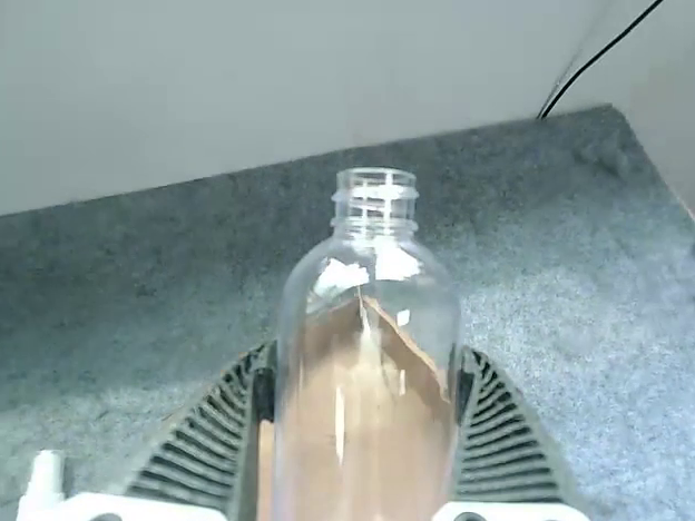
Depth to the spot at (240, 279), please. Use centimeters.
37.9 cm
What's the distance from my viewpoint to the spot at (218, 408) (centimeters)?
11.6 cm
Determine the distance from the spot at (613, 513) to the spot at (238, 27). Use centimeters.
38.4 cm
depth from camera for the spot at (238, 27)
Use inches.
12.6 in
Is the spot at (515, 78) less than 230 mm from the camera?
no
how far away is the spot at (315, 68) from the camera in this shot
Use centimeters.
36.4 cm
